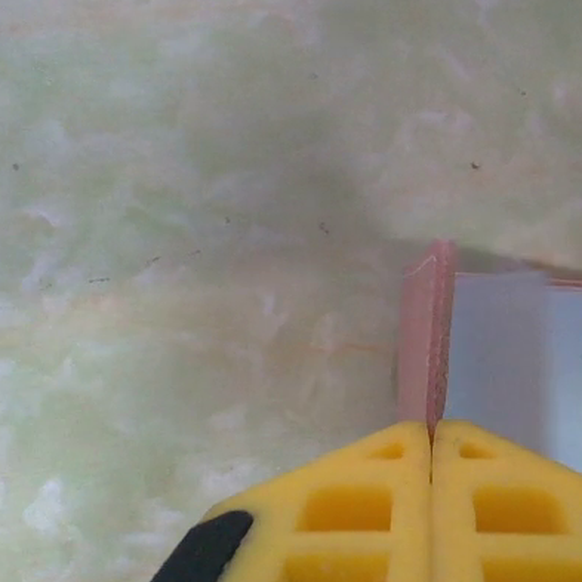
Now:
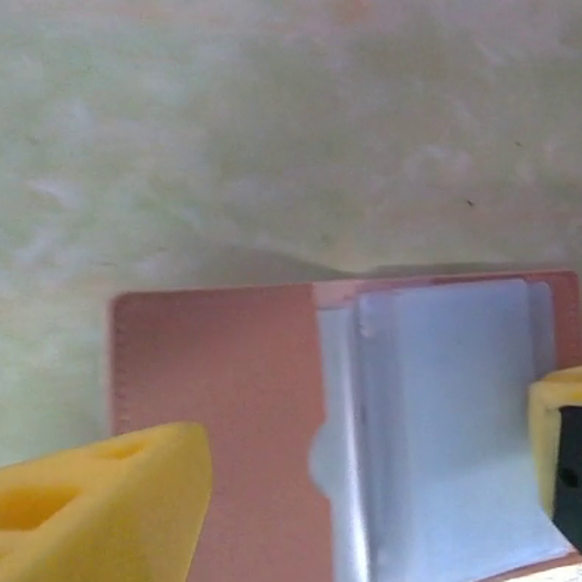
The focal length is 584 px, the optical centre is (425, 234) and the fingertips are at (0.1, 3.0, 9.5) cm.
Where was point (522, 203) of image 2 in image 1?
[533, 158]
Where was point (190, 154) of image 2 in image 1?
[171, 158]
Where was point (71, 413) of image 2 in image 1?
[96, 428]
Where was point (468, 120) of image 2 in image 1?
[463, 76]
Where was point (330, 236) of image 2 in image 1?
[328, 223]
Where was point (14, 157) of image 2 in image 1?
[2, 187]
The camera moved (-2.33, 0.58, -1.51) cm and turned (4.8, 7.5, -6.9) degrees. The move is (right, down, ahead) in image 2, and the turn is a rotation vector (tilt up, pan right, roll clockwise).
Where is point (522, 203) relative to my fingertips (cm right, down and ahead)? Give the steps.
In image 1: (533, 158)
Lens distortion: small
With the camera's turn undone = (533, 158) rotated by (-4.8, -7.5, 6.9) degrees = (460, 217)
Disparity in x = 460 − 522 = -62 px
Pixels from centre = 460 − 425 = 35 px
Depth = (focal length × move right − pixels from centre × move ahead) / disparity = (584 × (-2.33) − 35 × (-1.51)) / (-62) = (-1360.72 − (-52.85)) / (-62) = -1307.87 / (-62) = 21.1 cm
Right of the camera = (x − centre x) × depth / focal length = (522 − 425) × 21.1 / 584 = 3.5 cm
Down from the camera = (y − centre y) × depth / focal length = (203 − 234) × 21.1 / 584 = -1.1 cm
From the fingertips = (right, down, depth) − fingertips = (3.5, -1.1, 21.1) − (0.1, 3.0, 9.5) = (3.4, -4.1, 11.6) cm
Would the fingertips close on that exact spot? no
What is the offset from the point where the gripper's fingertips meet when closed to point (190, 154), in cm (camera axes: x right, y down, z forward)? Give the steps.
In image 1: (171, 158)
Lens distortion: small
With the camera's turn undone = (171, 158) rotated by (-4.8, -7.5, 6.9) degrees = (86, 167)
Disparity in x = 86 − 190 = -104 px
Pixels from centre = 86 − 425 = -339 px
Depth = (focal length × move right − pixels from centre × move ahead) / disparity = (584 × (-2.33) − (-339) × (-1.51)) / (-104) = (-1360.72 − 511.89) / (-104) = -1872.61 / (-104) = 18.0 cm
Right of the camera = (x − centre x) × depth / focal length = (190 − 425) × 18.0 / 584 = -7.2 cm
Down from the camera = (y − centre y) × depth / focal length = (154 − 234) × 18.0 / 584 = -2.5 cm
From the fingertips = (right, down, depth) − fingertips = (-7.2, -2.5, 18.0) − (0.1, 3.0, 9.5) = (-7.3, -5.5, 8.5) cm
Would the fingertips close on that exact spot? no
